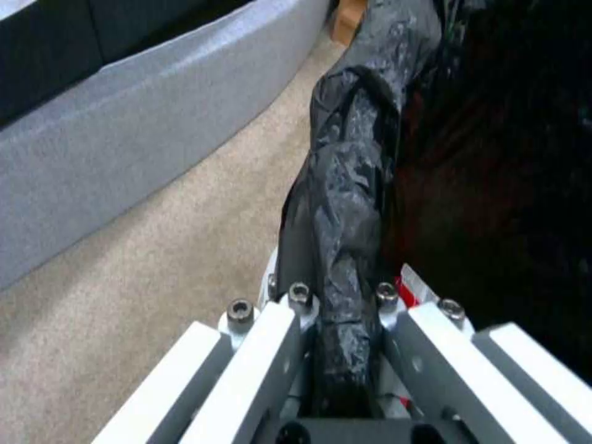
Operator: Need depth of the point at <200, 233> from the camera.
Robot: 53.1 centimeters, roughly.
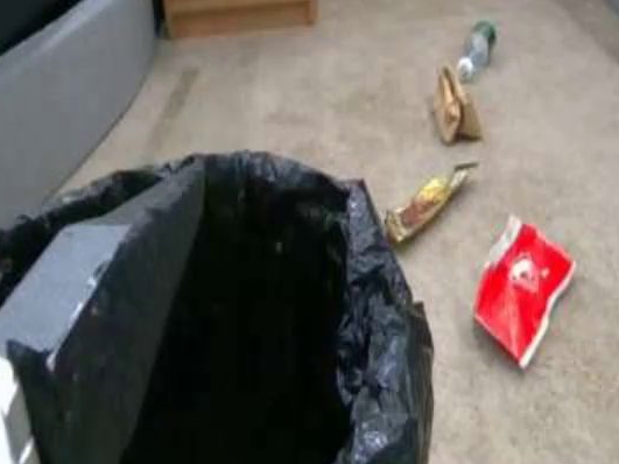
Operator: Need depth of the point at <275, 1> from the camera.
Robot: 153.5 centimeters, roughly.
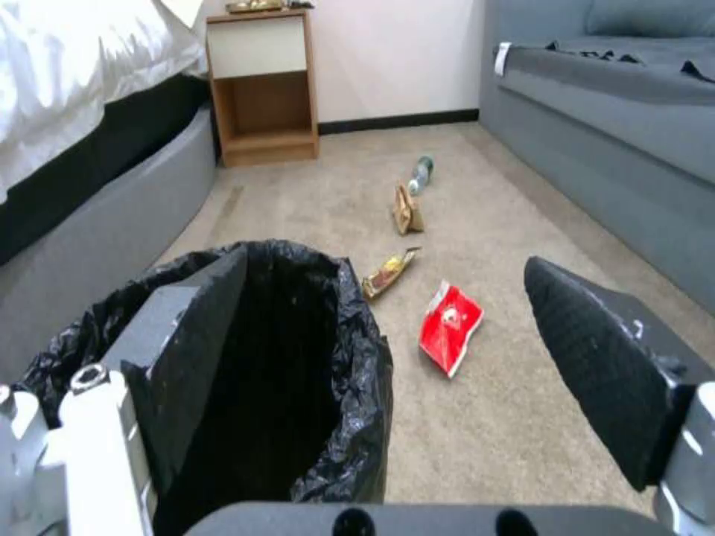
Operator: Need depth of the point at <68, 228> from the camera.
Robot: 72.4 centimeters, roughly.
